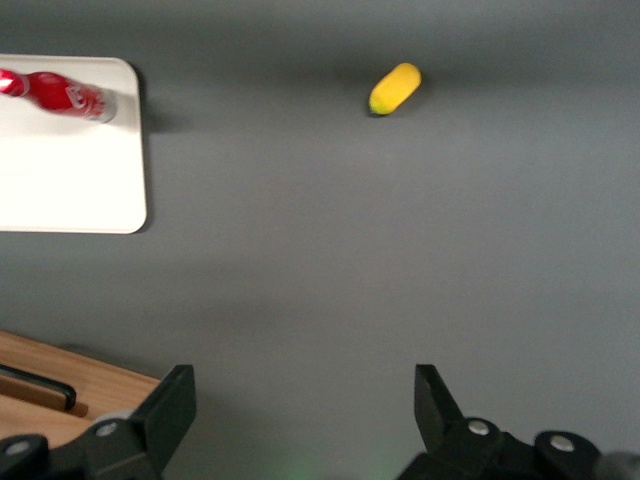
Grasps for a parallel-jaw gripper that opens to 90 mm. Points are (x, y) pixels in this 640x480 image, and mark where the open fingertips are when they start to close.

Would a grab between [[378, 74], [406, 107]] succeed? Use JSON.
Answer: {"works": true}

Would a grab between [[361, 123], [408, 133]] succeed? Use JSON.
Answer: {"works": false, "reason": "misses"}

